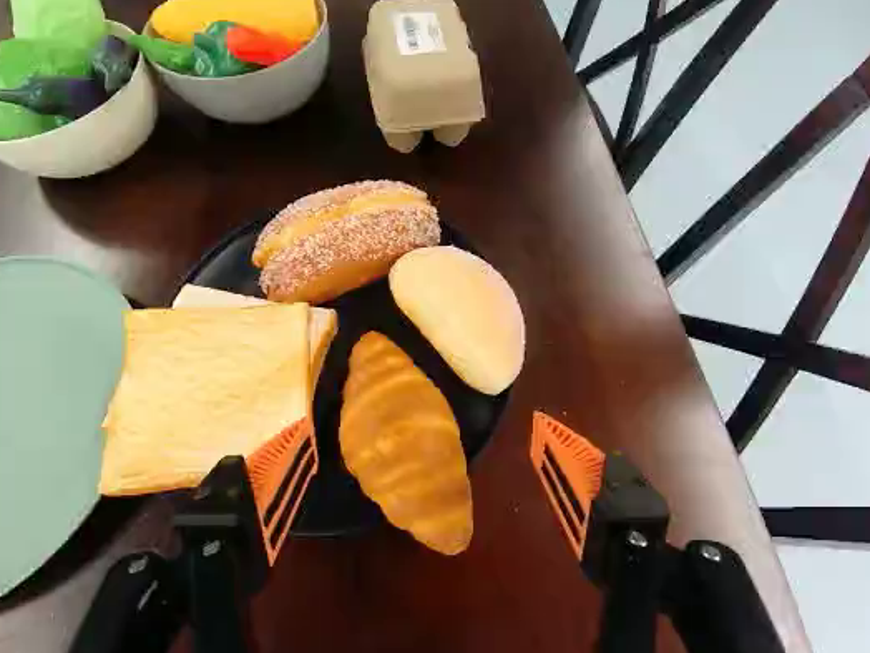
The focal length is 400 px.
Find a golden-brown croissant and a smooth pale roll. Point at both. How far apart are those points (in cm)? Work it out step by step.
Golden-brown croissant: at (400, 439), depth: about 21.1 cm
Smooth pale roll: at (464, 306), depth: about 24.3 cm
Difference in the image plane: about 8.3 cm
Depth difference = 24.3 - 21.1 = 3.2 cm
Straight-line distance = sqrt(difference in the image plane^2 + depth difference^2) = sqrt(8.3^2 + 3.2^2) = 8.9 cm
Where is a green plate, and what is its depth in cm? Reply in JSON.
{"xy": [2, 356], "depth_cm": 28.4}
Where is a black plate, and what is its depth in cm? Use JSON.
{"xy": [337, 507], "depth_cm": 24.1}
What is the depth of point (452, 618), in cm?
22.5
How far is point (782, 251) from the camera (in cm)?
120.8
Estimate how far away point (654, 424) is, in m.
0.27
